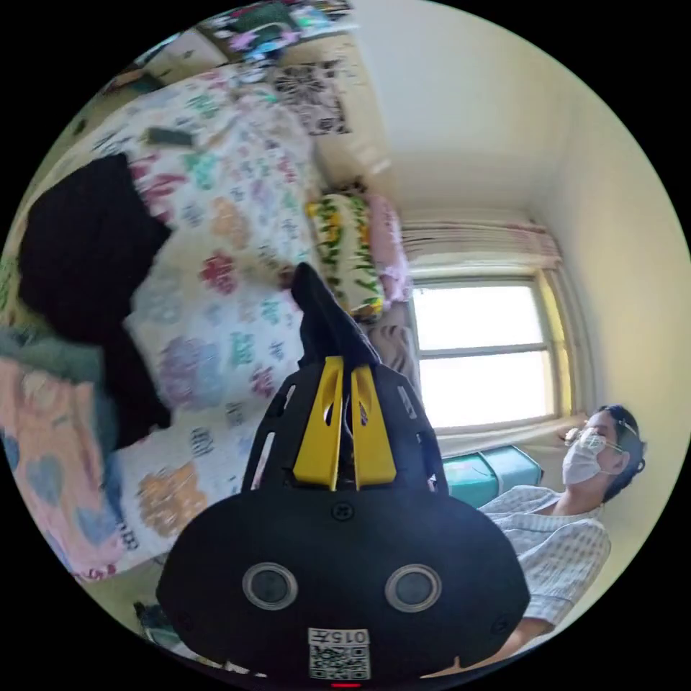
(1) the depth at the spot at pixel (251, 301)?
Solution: approximately 0.56 m
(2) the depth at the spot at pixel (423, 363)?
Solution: approximately 1.77 m
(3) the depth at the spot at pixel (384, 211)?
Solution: approximately 1.27 m
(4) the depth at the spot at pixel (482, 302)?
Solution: approximately 1.71 m
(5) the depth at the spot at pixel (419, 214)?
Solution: approximately 1.72 m
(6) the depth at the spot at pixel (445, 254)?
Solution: approximately 1.58 m
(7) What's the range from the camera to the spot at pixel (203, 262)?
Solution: approximately 0.39 m
